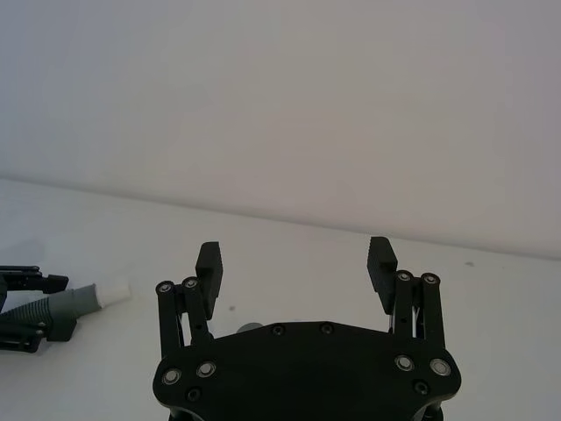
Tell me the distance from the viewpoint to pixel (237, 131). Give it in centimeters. 46.2 centimeters
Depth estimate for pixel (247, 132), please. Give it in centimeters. 45.9 centimeters
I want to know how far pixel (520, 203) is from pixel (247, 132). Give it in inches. 13.9 inches
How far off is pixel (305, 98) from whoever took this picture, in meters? 0.418 meters
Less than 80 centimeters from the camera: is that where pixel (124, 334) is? yes
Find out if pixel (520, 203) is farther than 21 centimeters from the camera yes
